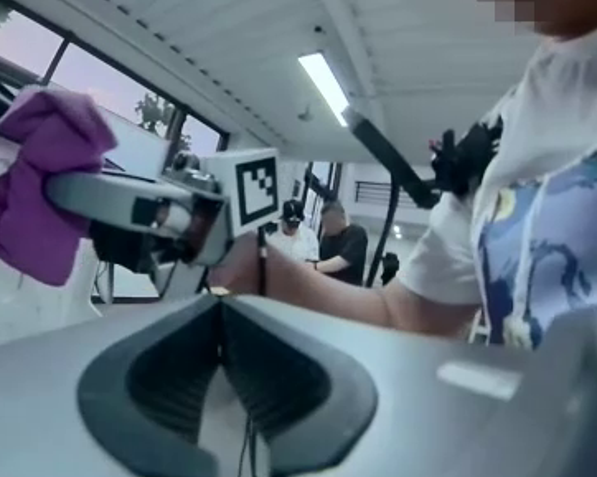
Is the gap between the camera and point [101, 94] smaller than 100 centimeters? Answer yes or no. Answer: No.
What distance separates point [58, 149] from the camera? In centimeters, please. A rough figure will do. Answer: Maybe 9 centimeters.
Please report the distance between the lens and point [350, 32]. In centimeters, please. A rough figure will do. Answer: Roughly 136 centimeters.
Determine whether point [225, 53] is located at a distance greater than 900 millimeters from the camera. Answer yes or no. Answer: Yes.
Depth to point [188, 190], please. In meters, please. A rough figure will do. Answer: The depth is 0.17 meters.
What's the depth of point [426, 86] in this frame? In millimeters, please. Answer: Somewhere near 2094 millimeters.
